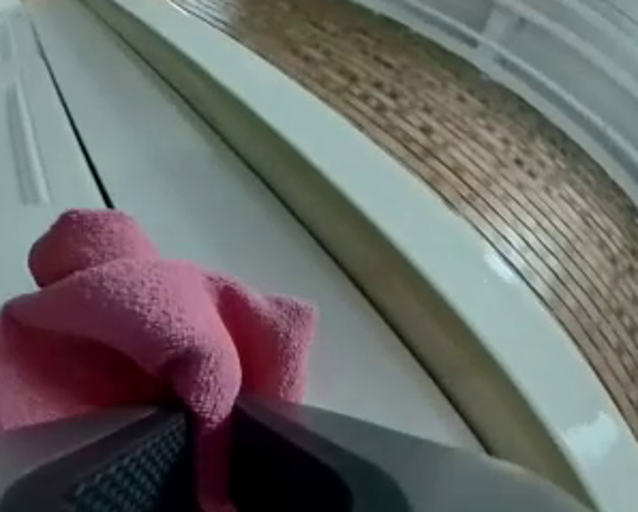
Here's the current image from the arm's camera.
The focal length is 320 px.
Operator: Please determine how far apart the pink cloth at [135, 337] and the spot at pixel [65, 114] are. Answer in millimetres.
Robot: Approx. 228 mm
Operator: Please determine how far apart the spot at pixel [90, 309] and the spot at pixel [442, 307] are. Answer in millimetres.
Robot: Approx. 131 mm
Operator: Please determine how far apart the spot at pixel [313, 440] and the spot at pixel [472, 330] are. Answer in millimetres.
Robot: Approx. 83 mm
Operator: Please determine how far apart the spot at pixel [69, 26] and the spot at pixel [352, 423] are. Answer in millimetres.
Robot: Approx. 500 mm
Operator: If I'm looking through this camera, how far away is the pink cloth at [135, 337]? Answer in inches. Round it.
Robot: Approx. 3 in
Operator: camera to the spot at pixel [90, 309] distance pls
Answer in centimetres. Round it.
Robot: Approx. 8 cm
